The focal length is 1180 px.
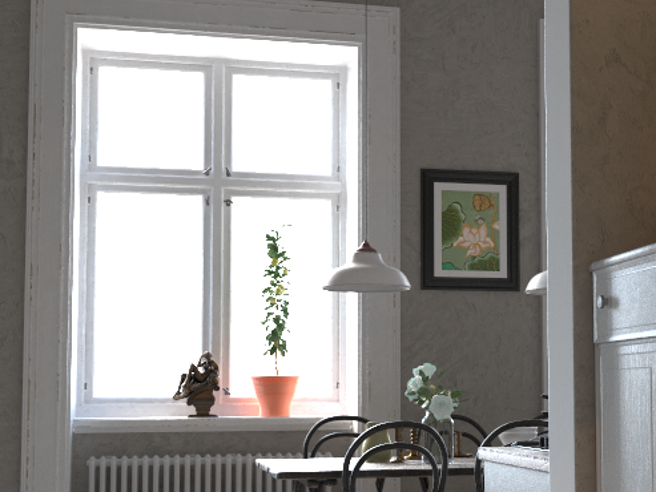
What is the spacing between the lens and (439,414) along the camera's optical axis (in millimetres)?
4650

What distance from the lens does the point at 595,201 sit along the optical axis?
2539 mm

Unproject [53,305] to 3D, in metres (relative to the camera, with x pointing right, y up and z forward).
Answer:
(-1.26, -0.28, 5.65)

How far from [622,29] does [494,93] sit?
3525mm

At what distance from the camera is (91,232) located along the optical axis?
613 centimetres

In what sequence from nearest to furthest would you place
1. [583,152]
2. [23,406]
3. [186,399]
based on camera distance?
1. [583,152]
2. [23,406]
3. [186,399]

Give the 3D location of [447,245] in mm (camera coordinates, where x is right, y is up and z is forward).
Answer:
(608, 4, 5965)

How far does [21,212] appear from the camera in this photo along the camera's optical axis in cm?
571

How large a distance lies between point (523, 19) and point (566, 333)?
3.92m

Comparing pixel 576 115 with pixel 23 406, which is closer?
pixel 576 115

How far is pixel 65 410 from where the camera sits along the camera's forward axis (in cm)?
560

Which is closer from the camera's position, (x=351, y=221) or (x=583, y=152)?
(x=583, y=152)

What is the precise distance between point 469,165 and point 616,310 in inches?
147

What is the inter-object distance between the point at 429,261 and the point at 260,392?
107 cm

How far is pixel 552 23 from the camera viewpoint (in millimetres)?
2701

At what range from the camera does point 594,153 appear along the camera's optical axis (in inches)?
101

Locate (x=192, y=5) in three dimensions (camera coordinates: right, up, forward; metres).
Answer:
(-0.65, 1.16, 5.91)

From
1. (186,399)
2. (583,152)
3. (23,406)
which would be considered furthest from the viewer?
(186,399)

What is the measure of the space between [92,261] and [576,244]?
3982mm

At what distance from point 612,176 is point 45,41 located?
12.7ft

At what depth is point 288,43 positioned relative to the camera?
19.7 ft

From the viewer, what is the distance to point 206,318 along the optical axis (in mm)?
6153
